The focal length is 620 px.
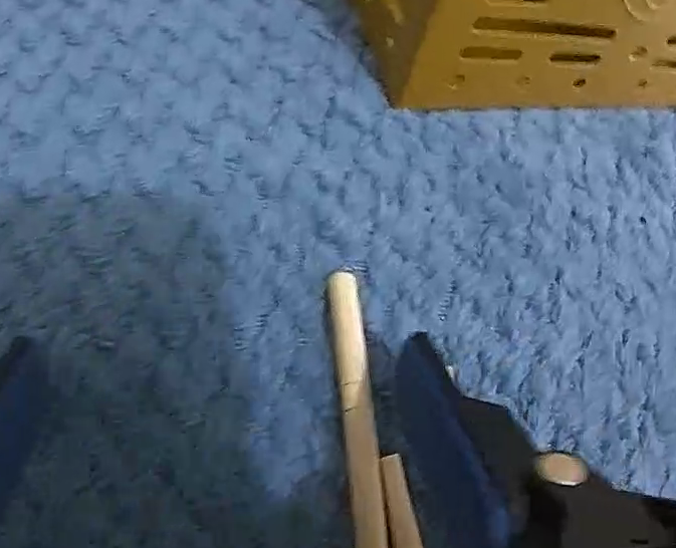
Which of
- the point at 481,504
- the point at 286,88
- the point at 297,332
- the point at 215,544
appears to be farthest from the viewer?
the point at 286,88

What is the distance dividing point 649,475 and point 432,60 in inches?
4.75

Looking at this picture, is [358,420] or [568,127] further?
[568,127]

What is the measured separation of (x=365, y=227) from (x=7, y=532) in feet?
0.346

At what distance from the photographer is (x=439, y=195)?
0.159 meters

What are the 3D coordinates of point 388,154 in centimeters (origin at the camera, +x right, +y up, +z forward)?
(1.4, 3.1, 16.1)

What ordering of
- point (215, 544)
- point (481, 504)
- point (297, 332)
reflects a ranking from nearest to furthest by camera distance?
point (481, 504) → point (215, 544) → point (297, 332)

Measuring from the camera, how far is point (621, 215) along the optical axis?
0.171 m

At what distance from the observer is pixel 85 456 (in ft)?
0.370

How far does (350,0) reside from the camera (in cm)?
18.8

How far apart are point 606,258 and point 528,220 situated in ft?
0.087

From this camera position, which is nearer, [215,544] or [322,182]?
[215,544]

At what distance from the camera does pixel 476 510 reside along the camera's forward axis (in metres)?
0.082

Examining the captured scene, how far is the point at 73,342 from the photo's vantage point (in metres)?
0.122

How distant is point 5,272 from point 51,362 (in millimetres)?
25

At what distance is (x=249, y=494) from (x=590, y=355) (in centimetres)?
8.9

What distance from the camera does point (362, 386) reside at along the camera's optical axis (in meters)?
0.128

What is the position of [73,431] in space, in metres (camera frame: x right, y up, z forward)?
(-0.052, -0.033, 0.115)

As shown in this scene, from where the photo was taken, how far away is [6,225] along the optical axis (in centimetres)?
13.0

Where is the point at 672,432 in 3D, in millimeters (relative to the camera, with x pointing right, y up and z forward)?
(90, -43, 144)

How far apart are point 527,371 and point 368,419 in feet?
0.141

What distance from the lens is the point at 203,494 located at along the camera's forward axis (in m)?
0.115

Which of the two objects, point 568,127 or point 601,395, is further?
point 568,127
